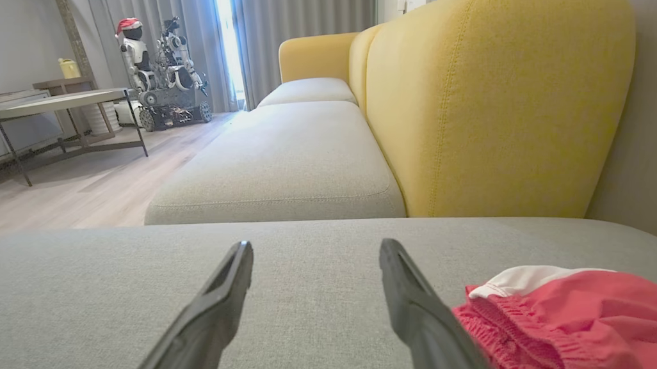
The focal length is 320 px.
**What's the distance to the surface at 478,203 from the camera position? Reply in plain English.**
I'd estimate 58 centimeters.

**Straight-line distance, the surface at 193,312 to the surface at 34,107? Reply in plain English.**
Roughly 241 centimeters.

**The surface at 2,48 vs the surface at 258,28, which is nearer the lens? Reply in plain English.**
It looks like the surface at 2,48 is nearer.

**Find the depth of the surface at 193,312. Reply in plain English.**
Around 7 centimeters.

